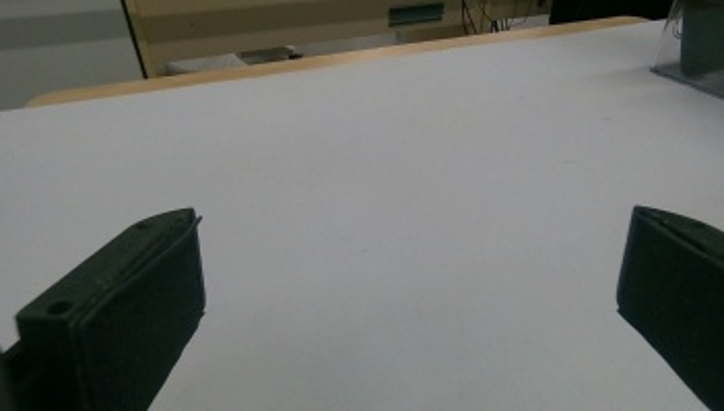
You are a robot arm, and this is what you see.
The spot at pixel (x=139, y=65) lies at roughly 129.7 centimetres from the camera.
The spot at pixel (x=489, y=108) lies at roughly 36.0 centimetres from the camera.
The spot at pixel (x=560, y=265) lies at roughly 21.5 centimetres from the camera.
The spot at pixel (x=337, y=337) lies at roughly 18.4 centimetres from the camera.
The spot at pixel (x=586, y=300) lies at roughly 19.7 centimetres from the camera.
The spot at pixel (x=81, y=157) lies at roughly 30.3 centimetres from the camera.
Along the camera's viewing axis, the spot at pixel (x=95, y=160) is 30.1 centimetres out.
